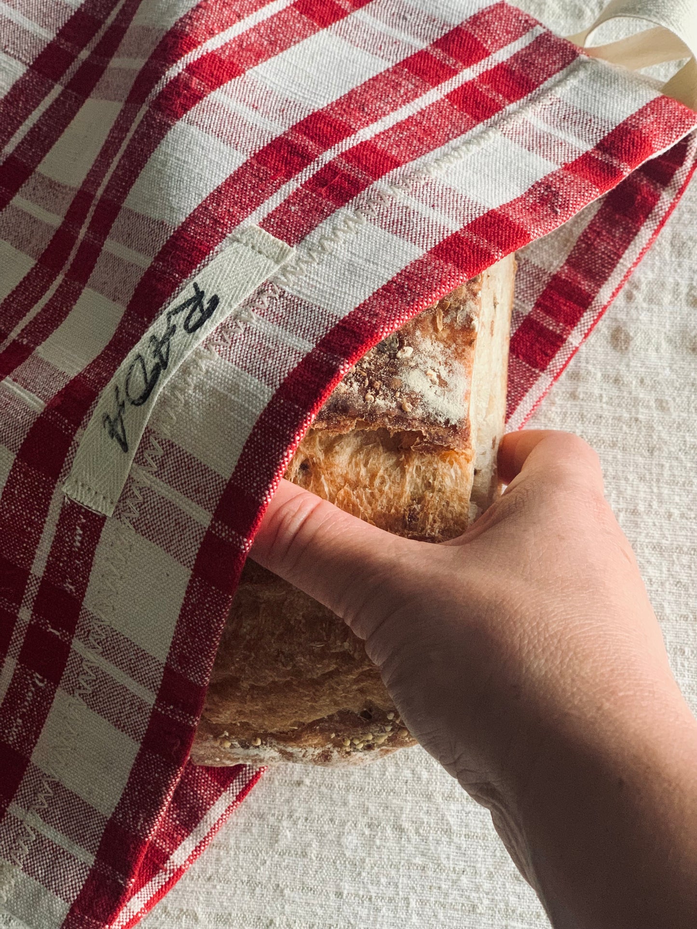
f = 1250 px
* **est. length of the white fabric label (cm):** 9.1
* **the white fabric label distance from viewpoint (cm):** 33.9
